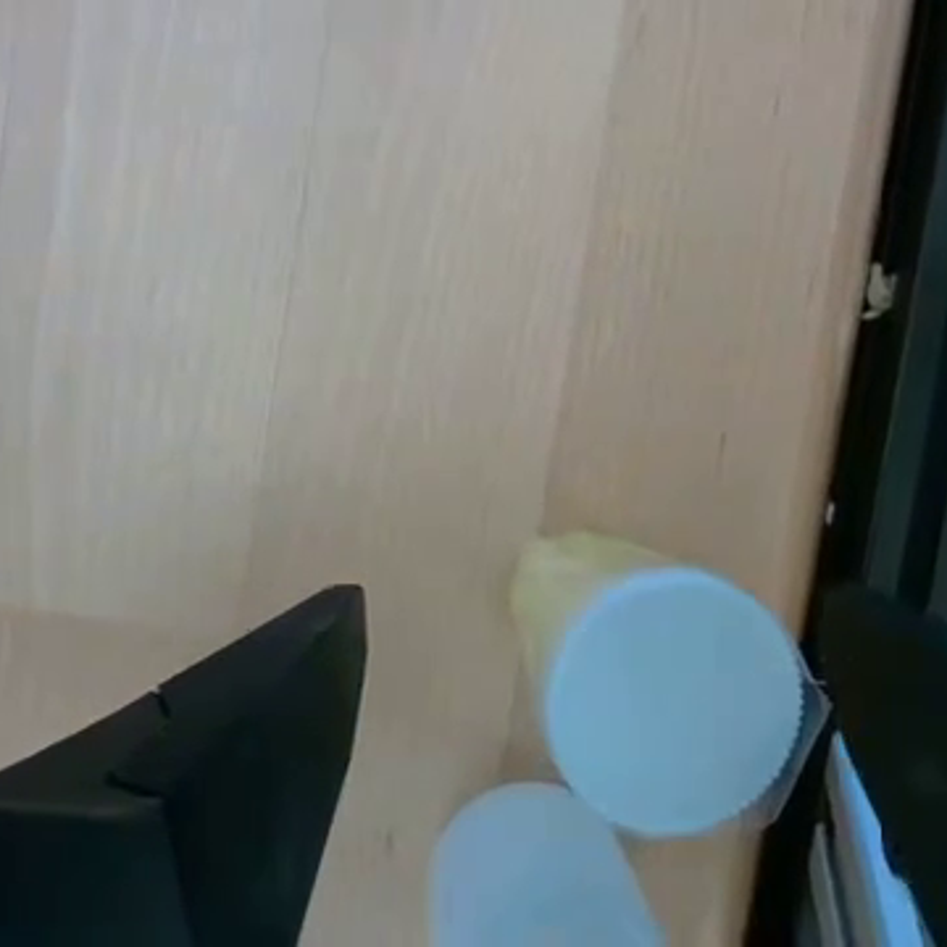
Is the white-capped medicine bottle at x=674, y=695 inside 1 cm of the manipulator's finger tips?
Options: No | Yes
No
